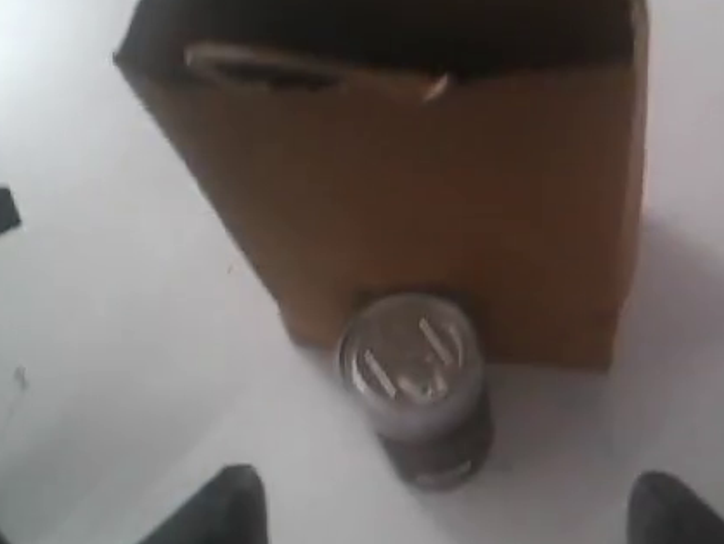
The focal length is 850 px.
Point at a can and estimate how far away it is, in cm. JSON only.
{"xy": [416, 382], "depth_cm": 41.1}
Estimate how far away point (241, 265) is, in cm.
60.5
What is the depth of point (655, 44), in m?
0.68
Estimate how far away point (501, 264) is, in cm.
41.5
